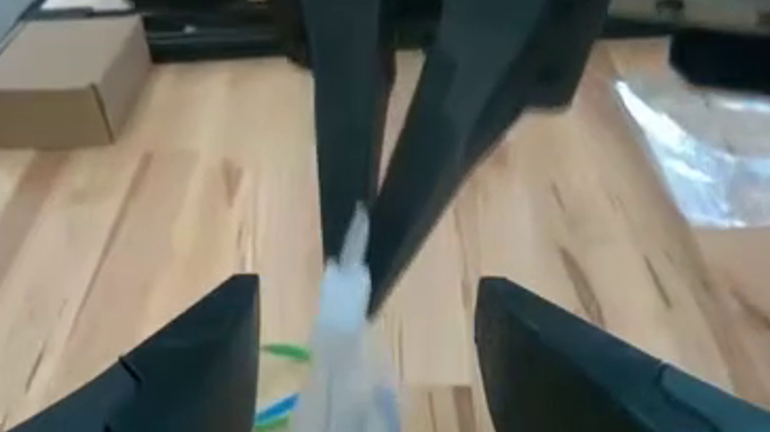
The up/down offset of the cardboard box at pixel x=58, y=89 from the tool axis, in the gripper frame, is 4.1 centimeters down.
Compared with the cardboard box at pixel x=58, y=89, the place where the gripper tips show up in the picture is lower.
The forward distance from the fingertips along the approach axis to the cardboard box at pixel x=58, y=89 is 38.9 centimeters.
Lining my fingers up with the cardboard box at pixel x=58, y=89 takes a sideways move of 19.2 centimeters to the left.
